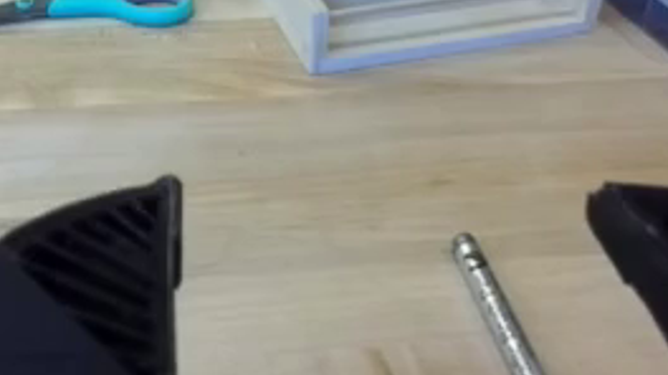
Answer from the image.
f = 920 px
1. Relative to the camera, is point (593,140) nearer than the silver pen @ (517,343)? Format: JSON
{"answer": false}
